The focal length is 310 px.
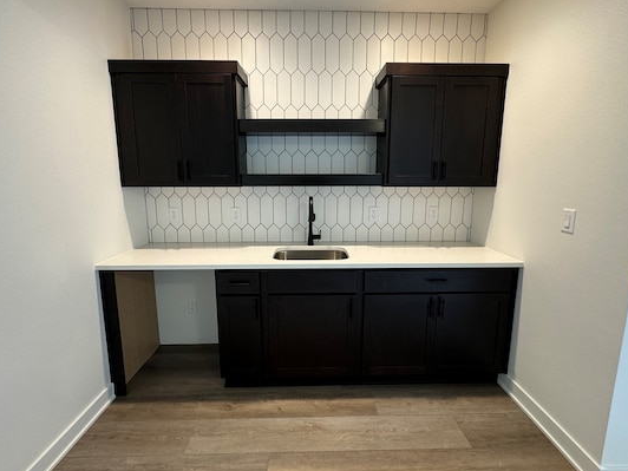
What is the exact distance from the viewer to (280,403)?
2.01 m

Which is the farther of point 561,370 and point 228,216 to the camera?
point 228,216

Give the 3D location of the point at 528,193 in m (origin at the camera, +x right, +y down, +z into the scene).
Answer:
(1.29, -0.26, 1.87)

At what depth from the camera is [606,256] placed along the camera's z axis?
4.53 feet

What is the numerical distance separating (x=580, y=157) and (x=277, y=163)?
1.84 metres

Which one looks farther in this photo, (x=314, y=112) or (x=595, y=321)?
(x=314, y=112)

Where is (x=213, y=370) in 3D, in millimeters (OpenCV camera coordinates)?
(-743, 982, 2351)

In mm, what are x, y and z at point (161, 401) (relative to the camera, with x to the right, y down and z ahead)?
(-968, 1047, 2033)

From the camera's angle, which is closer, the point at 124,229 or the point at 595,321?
the point at 595,321

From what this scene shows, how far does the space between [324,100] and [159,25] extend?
1.31 m

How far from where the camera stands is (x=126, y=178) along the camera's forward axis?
6.92 feet

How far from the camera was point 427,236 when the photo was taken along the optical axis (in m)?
2.62

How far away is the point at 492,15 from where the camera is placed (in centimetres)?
220

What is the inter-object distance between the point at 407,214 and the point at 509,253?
774mm

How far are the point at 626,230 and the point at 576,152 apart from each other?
17.5 inches

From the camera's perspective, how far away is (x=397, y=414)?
6.29ft

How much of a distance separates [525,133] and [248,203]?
1954 millimetres

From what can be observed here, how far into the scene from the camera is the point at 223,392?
2112 millimetres

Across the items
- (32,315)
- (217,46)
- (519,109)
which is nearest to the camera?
(32,315)

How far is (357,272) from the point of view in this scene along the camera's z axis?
1.98m

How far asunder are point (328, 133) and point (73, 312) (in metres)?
1.96

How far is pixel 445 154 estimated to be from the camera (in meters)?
2.14

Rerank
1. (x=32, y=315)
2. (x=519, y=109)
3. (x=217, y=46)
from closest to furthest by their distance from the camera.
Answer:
(x=32, y=315) → (x=519, y=109) → (x=217, y=46)
